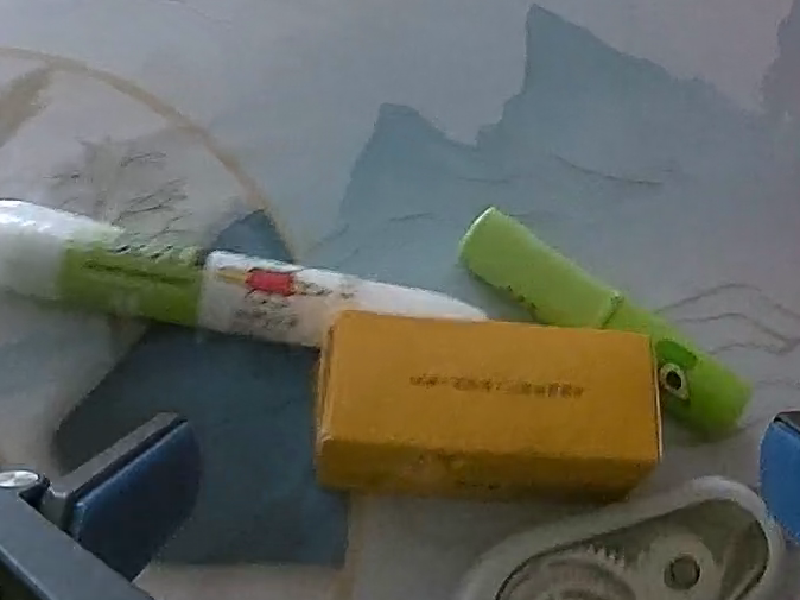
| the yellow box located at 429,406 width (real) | 3.7cm |
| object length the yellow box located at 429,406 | 7.0cm |
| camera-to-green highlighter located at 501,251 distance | 21.7cm |
